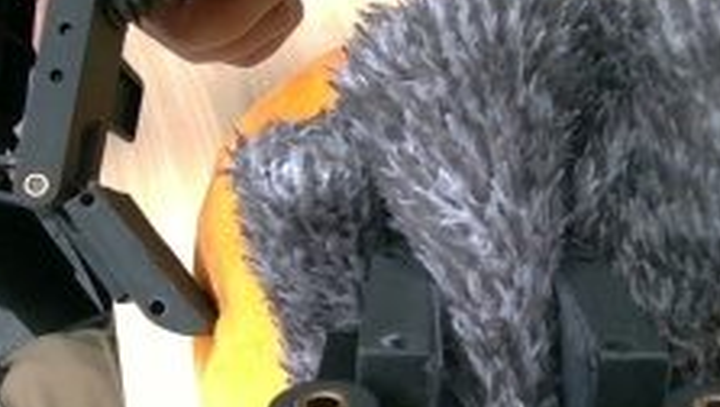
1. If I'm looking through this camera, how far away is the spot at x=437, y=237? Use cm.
It's 8 cm away.
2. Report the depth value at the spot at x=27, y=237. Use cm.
Around 50 cm.
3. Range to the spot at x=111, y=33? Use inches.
Looks like 6 in.
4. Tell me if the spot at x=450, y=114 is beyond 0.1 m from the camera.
no
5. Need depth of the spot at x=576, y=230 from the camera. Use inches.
It's roughly 4 in from the lens.
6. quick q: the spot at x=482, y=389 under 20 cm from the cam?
yes
